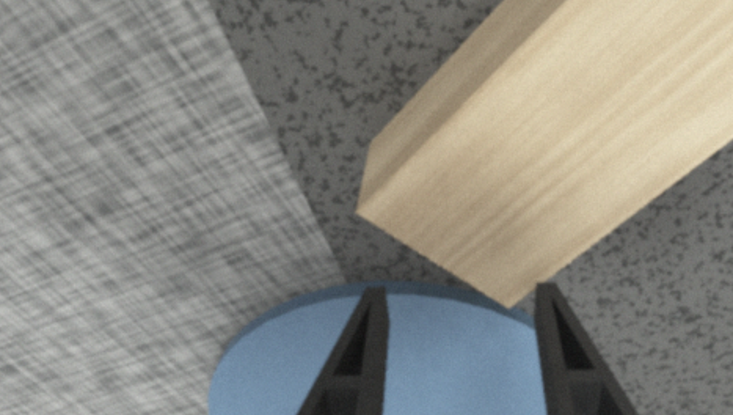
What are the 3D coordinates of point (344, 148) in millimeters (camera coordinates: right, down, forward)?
(-4, -11, 119)

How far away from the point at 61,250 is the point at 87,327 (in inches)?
0.98

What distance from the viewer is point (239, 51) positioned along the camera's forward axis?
0.358 ft

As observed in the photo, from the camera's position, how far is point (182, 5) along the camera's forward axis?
0.347ft

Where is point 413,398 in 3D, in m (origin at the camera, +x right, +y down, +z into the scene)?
(0.012, 0.047, 0.159)

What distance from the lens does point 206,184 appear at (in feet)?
0.425

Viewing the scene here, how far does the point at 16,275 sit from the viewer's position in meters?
0.153

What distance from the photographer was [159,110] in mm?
120

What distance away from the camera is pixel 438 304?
137 mm

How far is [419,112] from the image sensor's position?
102mm

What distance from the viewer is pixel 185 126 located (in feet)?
0.398
